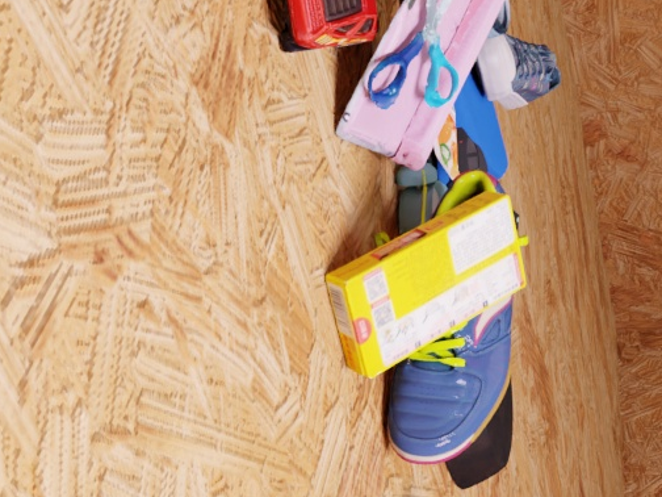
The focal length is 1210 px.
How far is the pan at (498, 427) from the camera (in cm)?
116.6
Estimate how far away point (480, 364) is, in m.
0.88
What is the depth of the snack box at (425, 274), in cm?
84.2
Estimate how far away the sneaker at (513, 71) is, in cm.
131.9
